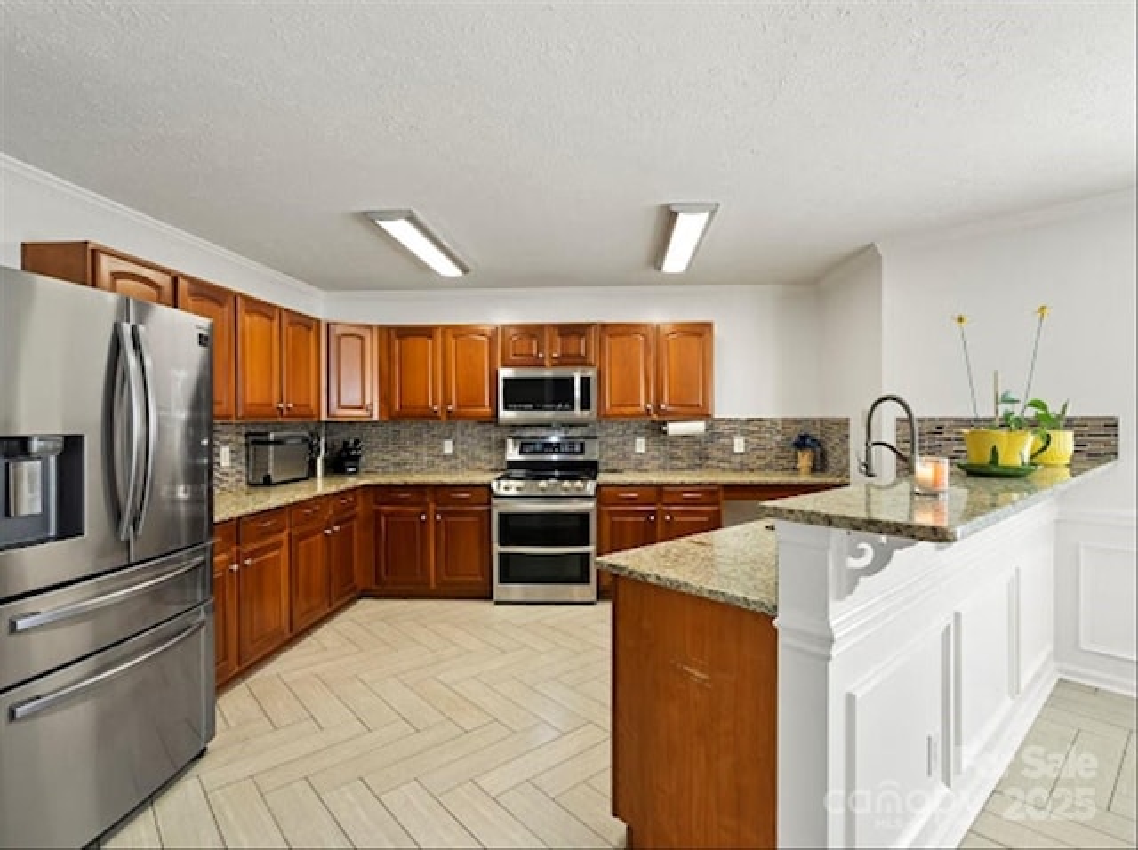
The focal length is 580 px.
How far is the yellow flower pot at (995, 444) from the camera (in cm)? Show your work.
Opposite edges: (964, 443), (1032, 447)
Real size: about 22.9 cm
Size in pixels = sqrt((1032 - 964)^2 + (447 - 443)^2) = 68 px
Distance = focal length * real size / size in pixels = 580 * 22.9 / 68 = 195.3 cm
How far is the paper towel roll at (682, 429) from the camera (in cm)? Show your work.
Opposite edges: (663, 429), (706, 427)
Real size: about 35.5 cm
Size in pixels = sqrt((706 - 663)^2 + (429 - 427)^2) = 43 px
Distance = focal length * real size / size in pixels = 580 * 35.5 / 43 = 478.8 cm
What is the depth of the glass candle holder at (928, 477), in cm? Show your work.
Opposite edges: (930, 455), (930, 495)
Real size: about 10.0 cm
Size in pixels = 495 - 455 = 40 px
Distance = focal length * real size / size in pixels = 580 * 10.0 / 40 = 145.0 cm
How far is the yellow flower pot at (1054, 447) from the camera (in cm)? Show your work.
Opposite edges: (1033, 455), (1073, 455)
Real size: about 16.3 cm
Size in pixels = 1073 - 1033 = 40 px
Distance = focal length * real size / size in pixels = 580 * 16.3 / 40 = 236.3 cm
